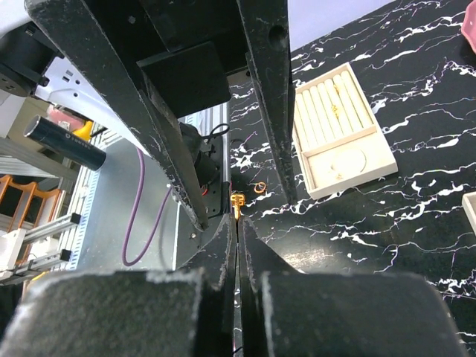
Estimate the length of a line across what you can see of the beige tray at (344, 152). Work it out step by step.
Real size ~ 13.4 cm
Edge pixels: (297, 150), (374, 116)
Size in pixels = sqrt((374 - 297)**2 + (150 - 116)**2) = 84 px
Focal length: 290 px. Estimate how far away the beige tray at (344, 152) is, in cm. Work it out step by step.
Depth = focal length * real size / size in pixels = 290 * 13.4 / 84 = 46.3 cm
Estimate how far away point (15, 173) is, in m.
2.149
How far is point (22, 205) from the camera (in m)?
2.172
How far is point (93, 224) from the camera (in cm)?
78.0
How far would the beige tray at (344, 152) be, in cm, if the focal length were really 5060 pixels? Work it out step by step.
Depth = focal length * real size / size in pixels = 5060 * 13.4 / 84 = 807.2 cm
